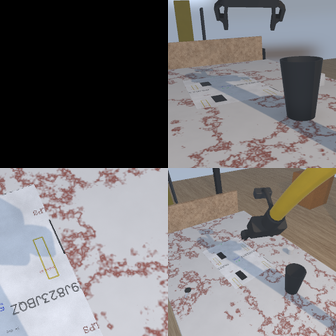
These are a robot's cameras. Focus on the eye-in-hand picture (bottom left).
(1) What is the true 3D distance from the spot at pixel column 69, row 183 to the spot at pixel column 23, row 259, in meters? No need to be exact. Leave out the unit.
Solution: 0.13
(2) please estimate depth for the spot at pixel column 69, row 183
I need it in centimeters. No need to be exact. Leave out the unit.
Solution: 42
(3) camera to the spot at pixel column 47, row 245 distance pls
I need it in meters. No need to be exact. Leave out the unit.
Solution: 0.37
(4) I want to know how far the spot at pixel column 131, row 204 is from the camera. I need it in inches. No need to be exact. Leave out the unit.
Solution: 16
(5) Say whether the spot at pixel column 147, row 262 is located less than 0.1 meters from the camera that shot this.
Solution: no
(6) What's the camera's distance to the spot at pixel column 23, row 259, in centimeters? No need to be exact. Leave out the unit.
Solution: 36
